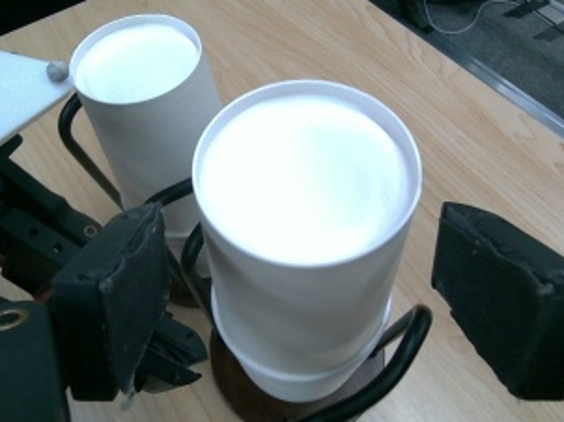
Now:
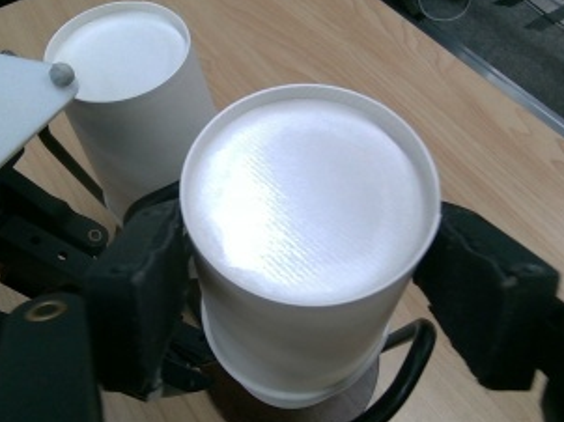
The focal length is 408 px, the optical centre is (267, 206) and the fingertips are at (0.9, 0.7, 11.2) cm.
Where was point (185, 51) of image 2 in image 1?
[197, 58]
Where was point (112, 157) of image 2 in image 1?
[126, 158]
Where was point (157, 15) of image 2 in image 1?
[171, 27]
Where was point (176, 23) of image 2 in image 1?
[189, 33]
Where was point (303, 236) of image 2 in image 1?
[299, 212]
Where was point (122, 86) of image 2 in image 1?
[137, 90]
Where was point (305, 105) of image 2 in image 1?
[303, 99]
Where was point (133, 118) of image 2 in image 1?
[145, 120]
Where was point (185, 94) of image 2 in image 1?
[196, 99]
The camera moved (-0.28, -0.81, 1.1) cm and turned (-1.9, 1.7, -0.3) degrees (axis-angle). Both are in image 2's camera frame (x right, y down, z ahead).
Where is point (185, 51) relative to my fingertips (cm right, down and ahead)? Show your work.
In image 1: (197, 58)
Lens distortion: small
Without the rotation = (197, 58) rotated by (1.9, -1.7, 0.3) degrees = (184, 41)
Shift in y = 41 − 51 = -10 px
Pixels from centre = 41 − 206 = -165 px
Depth = (focal length × move down − pixels from centre × move ahead) ÷ shift = (408 × (-0.81) − (-165) × 1.1) ÷ (-10) = (-330.48 − (-181.5)) ÷ (-10) = -148.98 ÷ (-10) = 14.9 cm
Right of the camera = (x − centre x) × depth ÷ focal length = (185 − 267) × 14.9 ÷ 408 = -3.0 cm
Down from the camera = (y − centre y) × depth ÷ focal length = (51 − 206) × 14.9 ÷ 408 = -5.7 cm
Offset = (right, down, depth) − fingertips = (-3.0, -5.7, 14.9) − (0.9, 0.7, 11.2) = (-3.9, -6.4, 3.7) cm
Between the fingers? no
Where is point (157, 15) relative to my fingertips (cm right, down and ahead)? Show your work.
In image 1: (171, 27)
Lens distortion: small
Without the rotation = (171, 27) rotated by (1.9, -1.7, 0.3) degrees = (158, 9)
Shift in y = 9 − 15 = -6 px, too small to triangulate
Depth by eye ≈ 16.2 cm
Right of the camera = (x − centre x) × depth ÷ focal length = (157 − 267) × 16.2 ÷ 408 = -4.4 cm
Down from the camera = (y − centre y) × depth ÷ focal length = (15 − 206) × 16.2 ÷ 408 = -7.6 cm
Offset = (right, down, depth) − fingertips = (-4.4, -7.6, 16.2) − (0.9, 0.7, 11.2) = (-5.3, -8.3, 5.0) cm
Between the fingers? no
